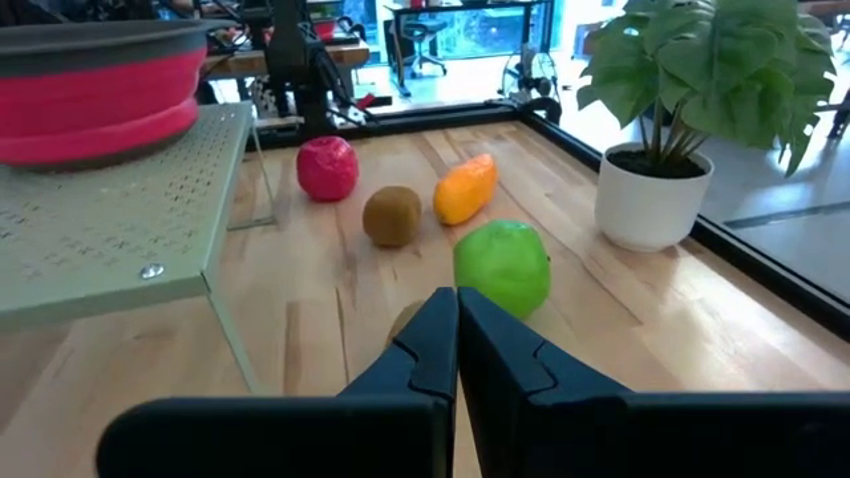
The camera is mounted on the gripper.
Are my fingertips within 600 mm of the red apple seen at (x=326, y=169)?

Yep

How far away along the pointing direction is the green ball seen at (x=504, y=266) from the gripper fingertips?

Approx. 186 mm

Looking at this frame, should the TCP go left to align with the green ball seen at (x=504, y=266)?

Nope

